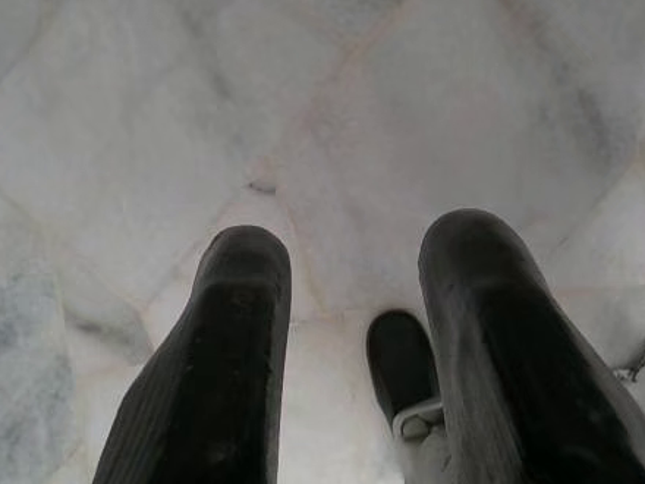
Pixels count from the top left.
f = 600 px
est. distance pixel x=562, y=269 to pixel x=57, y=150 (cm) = 60.1
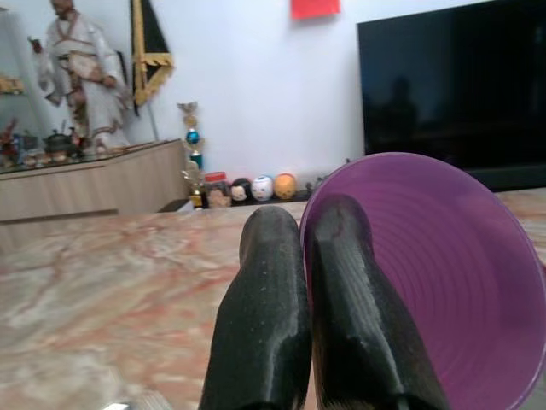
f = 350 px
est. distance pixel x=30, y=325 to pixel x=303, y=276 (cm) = 60.4
